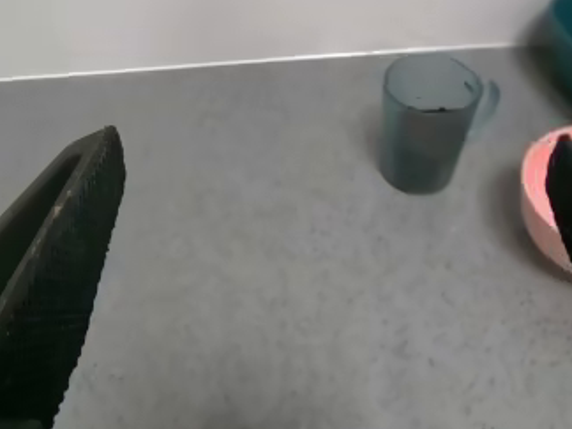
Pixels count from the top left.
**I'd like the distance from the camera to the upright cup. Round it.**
The camera sees the upright cup at a depth of 48 cm.

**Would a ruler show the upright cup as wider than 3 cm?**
Yes.

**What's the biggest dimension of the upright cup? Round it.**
A ruler laid along the upright cup would read about 13 cm.

